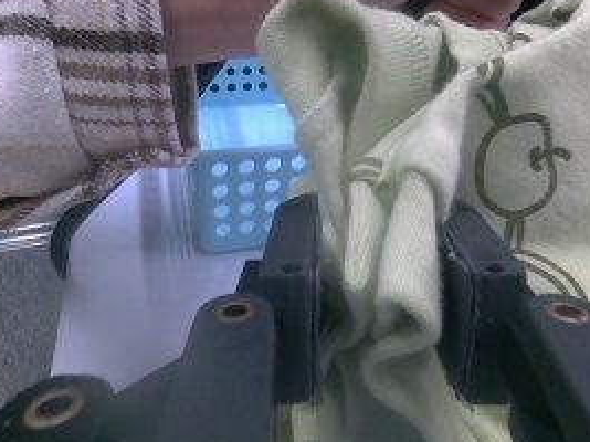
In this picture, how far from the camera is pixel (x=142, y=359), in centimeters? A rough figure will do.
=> About 27 cm from the camera.
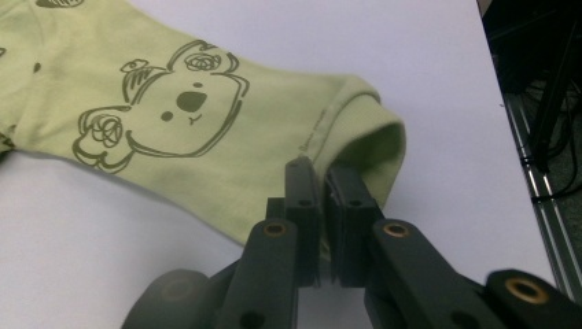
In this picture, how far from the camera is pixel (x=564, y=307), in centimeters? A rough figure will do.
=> About 5 cm from the camera.
